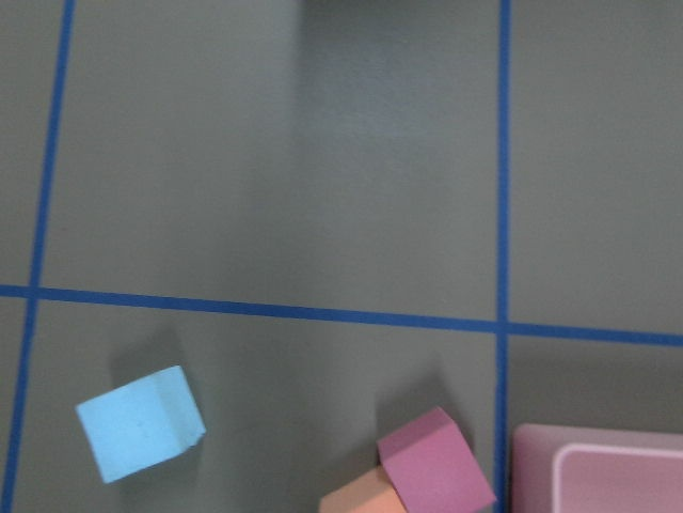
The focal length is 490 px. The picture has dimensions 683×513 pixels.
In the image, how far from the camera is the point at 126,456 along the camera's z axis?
33.6cm

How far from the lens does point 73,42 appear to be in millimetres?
452

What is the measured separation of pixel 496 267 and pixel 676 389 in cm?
17.9

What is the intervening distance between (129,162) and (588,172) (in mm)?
406

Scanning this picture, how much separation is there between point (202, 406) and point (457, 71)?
1.208 feet

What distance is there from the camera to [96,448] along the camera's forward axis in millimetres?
335

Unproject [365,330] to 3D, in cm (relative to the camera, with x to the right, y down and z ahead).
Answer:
(2.0, 6.4, 41.7)

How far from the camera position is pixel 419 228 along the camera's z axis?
42.8cm

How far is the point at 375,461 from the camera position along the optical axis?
1.331 ft

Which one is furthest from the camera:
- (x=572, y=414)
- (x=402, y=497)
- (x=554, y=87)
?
(x=554, y=87)

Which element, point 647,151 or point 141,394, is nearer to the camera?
point 141,394

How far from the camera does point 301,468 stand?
40.6cm

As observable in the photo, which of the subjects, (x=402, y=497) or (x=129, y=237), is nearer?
(x=402, y=497)

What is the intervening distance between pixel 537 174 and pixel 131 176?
358mm

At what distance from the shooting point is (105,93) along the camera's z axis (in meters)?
0.446

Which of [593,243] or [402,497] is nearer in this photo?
[402,497]

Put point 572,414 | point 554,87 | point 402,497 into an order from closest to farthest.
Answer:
point 402,497, point 572,414, point 554,87

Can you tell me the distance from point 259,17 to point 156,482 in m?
0.416

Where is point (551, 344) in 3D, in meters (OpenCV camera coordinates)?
(0.176, 0.076, 0.414)

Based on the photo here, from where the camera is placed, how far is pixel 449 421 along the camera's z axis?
0.344 meters

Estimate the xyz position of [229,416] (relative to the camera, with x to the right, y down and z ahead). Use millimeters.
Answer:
(-93, 135, 411)

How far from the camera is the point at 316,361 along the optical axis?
0.416 m

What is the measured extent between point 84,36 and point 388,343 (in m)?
0.392
